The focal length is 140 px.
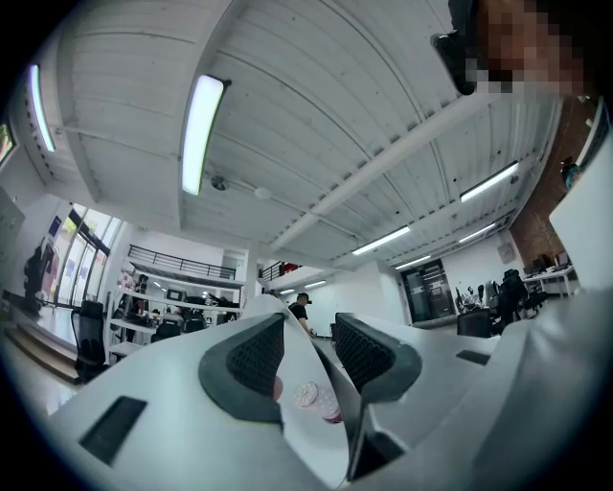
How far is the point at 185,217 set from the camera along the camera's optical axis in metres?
2.094

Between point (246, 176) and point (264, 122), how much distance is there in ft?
2.340

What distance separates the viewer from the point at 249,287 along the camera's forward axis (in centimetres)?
248.8

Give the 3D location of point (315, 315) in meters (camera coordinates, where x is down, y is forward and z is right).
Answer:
(2.934, 5.553, 0.363)

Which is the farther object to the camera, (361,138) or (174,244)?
(174,244)

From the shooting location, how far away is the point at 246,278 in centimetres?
252.5

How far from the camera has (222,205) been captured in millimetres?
2004

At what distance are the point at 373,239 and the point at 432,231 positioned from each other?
1730mm

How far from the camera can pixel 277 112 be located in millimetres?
1001

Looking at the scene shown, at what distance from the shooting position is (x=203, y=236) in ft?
7.820

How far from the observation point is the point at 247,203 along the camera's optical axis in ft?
6.679

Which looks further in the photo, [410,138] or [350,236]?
[350,236]

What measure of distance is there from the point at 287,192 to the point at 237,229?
136.1 cm

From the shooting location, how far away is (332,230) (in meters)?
2.862

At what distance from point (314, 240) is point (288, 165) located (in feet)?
6.169

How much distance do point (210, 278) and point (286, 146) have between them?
2019 millimetres

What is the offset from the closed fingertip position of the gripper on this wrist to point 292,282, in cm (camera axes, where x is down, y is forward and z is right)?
(144.8, 549.4, -57.3)

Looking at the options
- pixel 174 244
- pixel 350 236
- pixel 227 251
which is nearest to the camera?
pixel 350 236

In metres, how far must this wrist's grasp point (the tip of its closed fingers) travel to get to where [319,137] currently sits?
1.613

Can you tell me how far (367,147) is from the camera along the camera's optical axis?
52.36 inches

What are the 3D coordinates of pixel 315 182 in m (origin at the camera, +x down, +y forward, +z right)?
(-0.807, 1.773, 0.114)

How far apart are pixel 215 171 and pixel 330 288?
16.770ft

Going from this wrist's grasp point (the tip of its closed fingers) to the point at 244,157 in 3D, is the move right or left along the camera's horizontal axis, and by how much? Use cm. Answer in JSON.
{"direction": "left", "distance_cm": 69.6}

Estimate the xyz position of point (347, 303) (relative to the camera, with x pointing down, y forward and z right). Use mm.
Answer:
(2051, 4711, 1410)

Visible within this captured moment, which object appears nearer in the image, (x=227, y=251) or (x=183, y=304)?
(x=183, y=304)

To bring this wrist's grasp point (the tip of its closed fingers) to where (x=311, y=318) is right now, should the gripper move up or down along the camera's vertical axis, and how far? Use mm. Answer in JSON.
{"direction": "down", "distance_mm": 3082}

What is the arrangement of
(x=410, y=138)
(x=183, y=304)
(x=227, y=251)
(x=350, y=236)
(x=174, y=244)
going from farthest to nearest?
1. (x=227, y=251)
2. (x=174, y=244)
3. (x=350, y=236)
4. (x=183, y=304)
5. (x=410, y=138)
